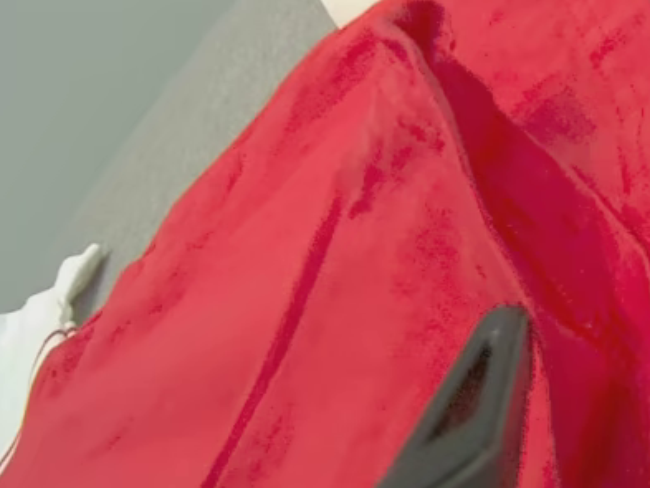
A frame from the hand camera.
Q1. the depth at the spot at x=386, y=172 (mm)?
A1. About 199 millimetres from the camera.

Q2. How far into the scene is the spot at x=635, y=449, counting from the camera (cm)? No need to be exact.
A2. Depth: 12 centimetres.

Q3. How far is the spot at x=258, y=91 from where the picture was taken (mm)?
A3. Roughly 326 millimetres from the viewpoint.

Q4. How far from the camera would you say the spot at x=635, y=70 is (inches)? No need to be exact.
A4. That's 6 inches.

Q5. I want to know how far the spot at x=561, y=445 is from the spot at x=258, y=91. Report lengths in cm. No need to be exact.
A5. About 23 centimetres.

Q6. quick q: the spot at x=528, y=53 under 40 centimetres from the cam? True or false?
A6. True.

